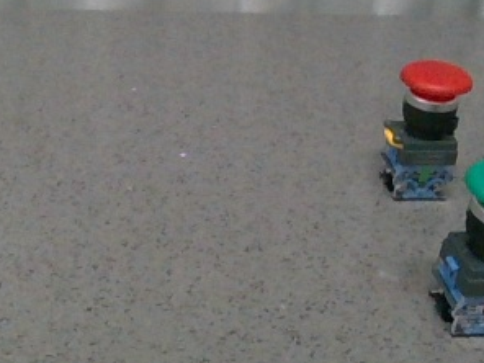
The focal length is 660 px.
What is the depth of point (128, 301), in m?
0.32
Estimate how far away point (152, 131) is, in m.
0.46
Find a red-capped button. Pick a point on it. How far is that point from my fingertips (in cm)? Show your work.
Where the fingertips would meet: pixel (233, 273), depth ≈ 10.2 cm
Red-capped button: pixel (435, 80), depth ≈ 35.8 cm
Forward = object depth - fingertip depth = 35.8 - 10.2 = 25.6 cm
Right of the fingertips ≈ 13.4 cm
Down from the fingertips ≈ -5.1 cm
Distance = √(forward² + right² + down²) = √(25.6² + 13.4² + (-5.1)²) = 29.3 cm
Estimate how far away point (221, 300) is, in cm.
31.7
